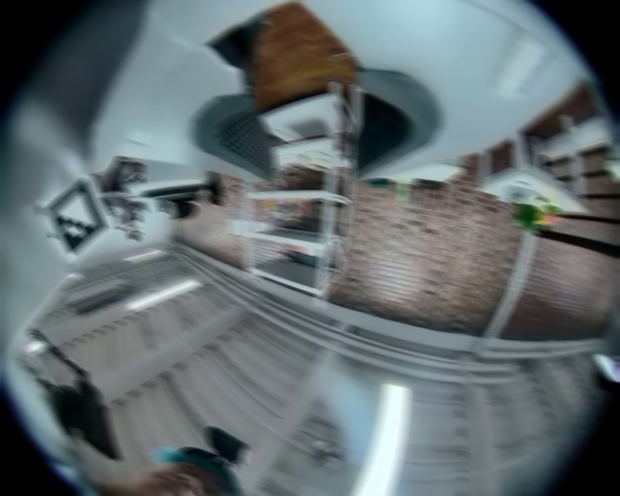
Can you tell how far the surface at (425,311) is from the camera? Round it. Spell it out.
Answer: One hundred thirty-eight centimetres.
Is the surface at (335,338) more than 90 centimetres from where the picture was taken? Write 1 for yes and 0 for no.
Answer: 1
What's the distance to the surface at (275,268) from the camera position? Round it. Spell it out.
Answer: One hundred seventy-four centimetres.
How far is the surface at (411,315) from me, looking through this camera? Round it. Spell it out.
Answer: One hundred forty-eight centimetres.
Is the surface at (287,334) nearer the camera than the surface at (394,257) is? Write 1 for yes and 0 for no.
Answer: 0
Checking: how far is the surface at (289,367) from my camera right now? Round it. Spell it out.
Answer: One hundred fifty-six centimetres.
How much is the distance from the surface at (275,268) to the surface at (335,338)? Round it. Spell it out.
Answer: One hundred thirteen centimetres.
